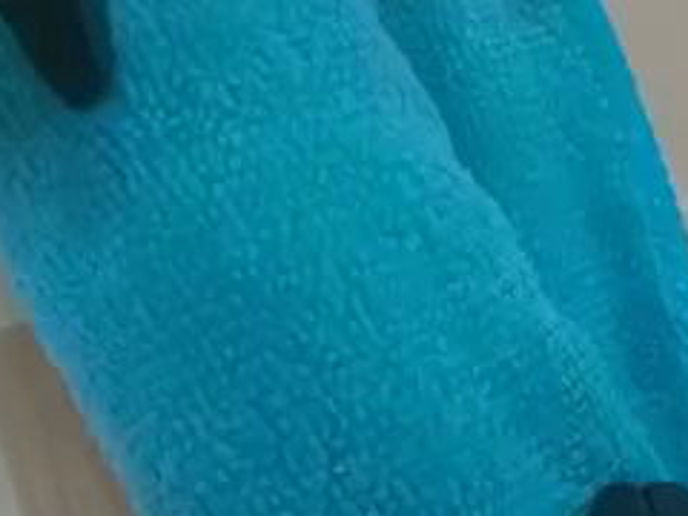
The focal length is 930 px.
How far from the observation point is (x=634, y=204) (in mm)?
117

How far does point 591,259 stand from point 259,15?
50 millimetres

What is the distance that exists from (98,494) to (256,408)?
31mm

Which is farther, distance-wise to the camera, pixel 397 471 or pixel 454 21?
pixel 454 21

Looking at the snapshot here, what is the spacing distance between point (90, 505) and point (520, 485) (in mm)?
56

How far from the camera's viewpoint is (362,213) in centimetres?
11.2

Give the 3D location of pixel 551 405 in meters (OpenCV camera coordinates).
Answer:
(0.024, 0.017, 0.104)

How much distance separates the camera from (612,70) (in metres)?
0.12

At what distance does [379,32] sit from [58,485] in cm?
7.1

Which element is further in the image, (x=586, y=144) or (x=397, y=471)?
(x=586, y=144)

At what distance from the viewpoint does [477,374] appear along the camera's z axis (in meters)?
0.10

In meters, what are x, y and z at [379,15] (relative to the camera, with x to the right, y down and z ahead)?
(0.005, -0.032, 0.130)

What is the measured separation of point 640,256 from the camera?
11.4 cm

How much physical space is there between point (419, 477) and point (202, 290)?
32 mm

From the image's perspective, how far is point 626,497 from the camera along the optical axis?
9.4cm

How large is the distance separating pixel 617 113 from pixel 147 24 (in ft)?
0.19

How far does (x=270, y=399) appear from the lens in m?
0.10

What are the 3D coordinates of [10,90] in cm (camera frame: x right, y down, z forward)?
(-3.7, -1.8, 11.7)

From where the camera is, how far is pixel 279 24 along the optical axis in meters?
0.12

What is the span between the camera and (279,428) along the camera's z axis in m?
0.10
